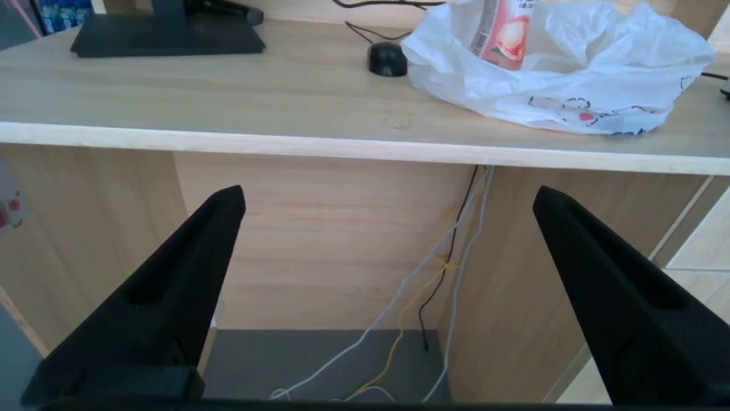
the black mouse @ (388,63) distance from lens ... 0.478 metres
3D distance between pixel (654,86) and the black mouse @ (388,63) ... 0.292 metres
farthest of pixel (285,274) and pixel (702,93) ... pixel (285,274)
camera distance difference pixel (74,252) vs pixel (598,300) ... 0.465 metres
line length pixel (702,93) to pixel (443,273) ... 0.706 metres
